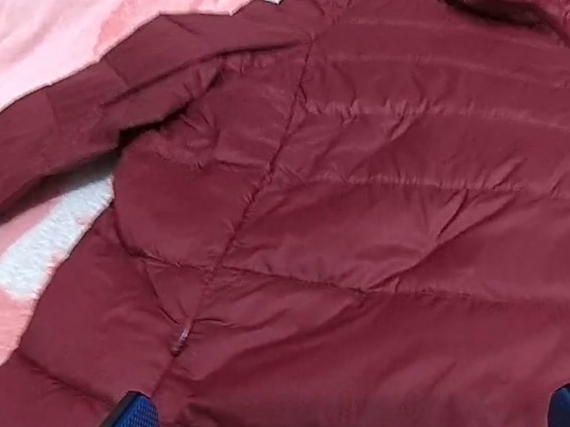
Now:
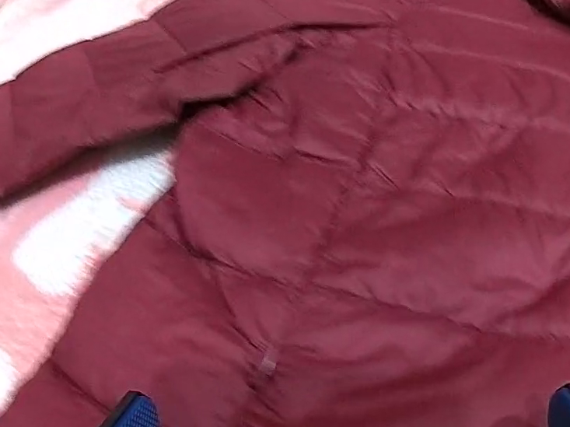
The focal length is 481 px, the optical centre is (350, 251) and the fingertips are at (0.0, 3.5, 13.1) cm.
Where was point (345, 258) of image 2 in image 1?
[251, 243]
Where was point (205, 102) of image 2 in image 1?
[141, 128]
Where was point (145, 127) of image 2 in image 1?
[92, 155]
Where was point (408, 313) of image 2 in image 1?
[300, 282]
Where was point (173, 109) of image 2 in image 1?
[115, 137]
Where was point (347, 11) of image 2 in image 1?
[271, 33]
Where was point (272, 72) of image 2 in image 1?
[198, 96]
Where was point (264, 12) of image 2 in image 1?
[195, 43]
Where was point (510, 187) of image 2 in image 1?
[401, 169]
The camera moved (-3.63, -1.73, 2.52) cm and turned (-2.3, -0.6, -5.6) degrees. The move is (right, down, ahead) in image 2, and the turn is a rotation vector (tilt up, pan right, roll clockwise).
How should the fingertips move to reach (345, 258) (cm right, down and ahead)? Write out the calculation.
In image 1: (251, 243)
Lens distortion: small
Corrected for the turn = (251, 243) rotated by (2.3, 0.6, 5.6) degrees = (258, 214)
Disparity in x = 258 - 345 = -87 px
Pixels from centre = 258 - 350 = -92 px
Depth = (focal length * move right - pixels from centre * move ahead) / disparity = (481 * (-3.63) - (-92) * 2.52) / (-87) = (-1746.03 - (-231.84)) / (-87) = -1514.19 / (-87) = 17.4 cm
Right of the camera = (x - centre x) * depth / focal length = (345 - 350) * 17.4 / 481 = -0.2 cm
Down from the camera = (y - centre y) * depth / focal length = (258 - 251) * 17.4 / 481 = 0.3 cm
From the fingertips = (right, down, depth) - fingertips = (-0.2, 0.3, 17.4) - (0.0, 3.5, 13.1) = (-0.2, -3.2, 4.3) cm
If I closed now, would that point be between the fingertips? no
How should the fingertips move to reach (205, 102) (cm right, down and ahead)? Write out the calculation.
In image 1: (141, 128)
Lens distortion: too large to triangulate
Depth by eye: about 21.5 cm
Right of the camera: about -6.9 cm
Down from the camera: about -7.1 cm
From the fingertips = (right, down, depth) - fingertips = (-6.9, -7.1, 21.5) - (0.0, 3.5, 13.1) = (-6.9, -10.6, 8.4) cm
If I closed now, would that point be between the fingertips? no
